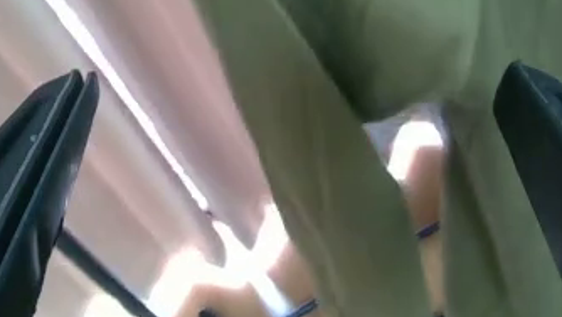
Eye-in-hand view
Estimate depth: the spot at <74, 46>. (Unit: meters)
It's about 0.753 meters away.
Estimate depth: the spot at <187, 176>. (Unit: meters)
It's about 0.997 meters away.
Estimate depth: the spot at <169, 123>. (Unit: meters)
It's about 0.911 meters away.
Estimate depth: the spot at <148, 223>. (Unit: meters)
It's about 1.102 meters away.
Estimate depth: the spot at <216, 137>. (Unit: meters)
It's about 0.986 meters away.
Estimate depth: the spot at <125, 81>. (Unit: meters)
It's about 0.819 meters away.
